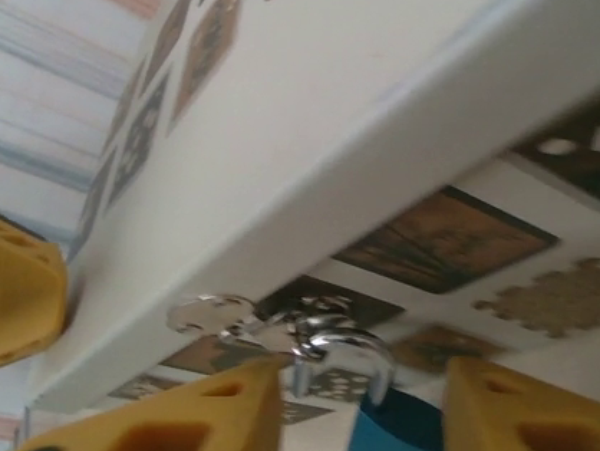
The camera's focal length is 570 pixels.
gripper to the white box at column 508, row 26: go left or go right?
right
